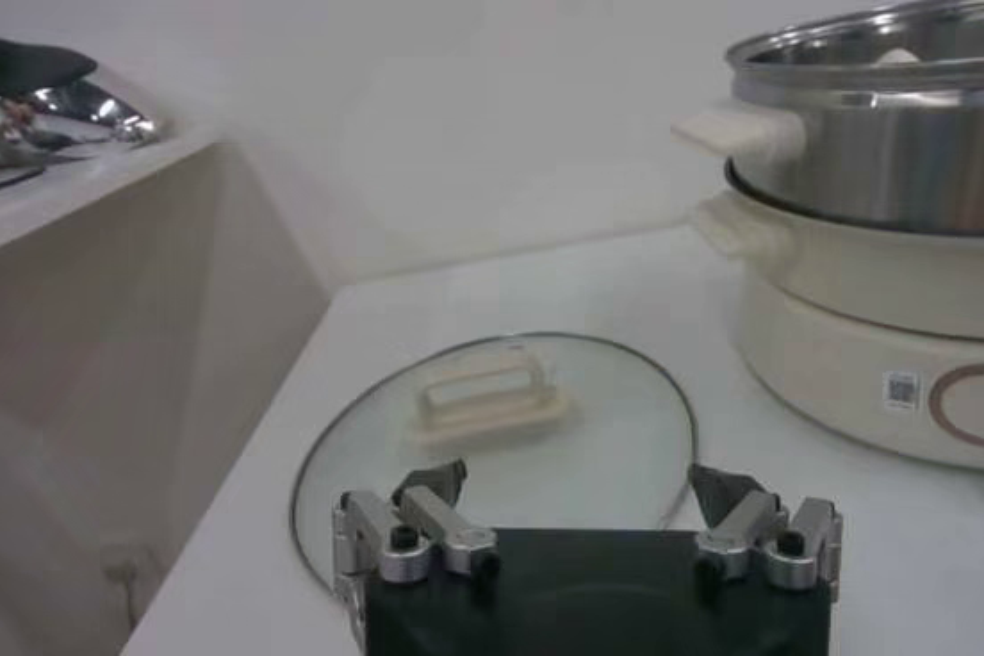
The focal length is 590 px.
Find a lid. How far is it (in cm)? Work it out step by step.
Location: (562, 416)
Endpoints: (297, 481), (690, 412)
Span in pixels = sqrt((690 - 297)**2 + (481 - 412)**2) = 399 px
Physical span ~ 28.1 cm
Depth = focal length * physical span / span in pixels = 590 * 28.1 / 399 = 41.6 cm
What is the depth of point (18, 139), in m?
0.556
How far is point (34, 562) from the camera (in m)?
0.933
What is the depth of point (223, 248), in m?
0.702
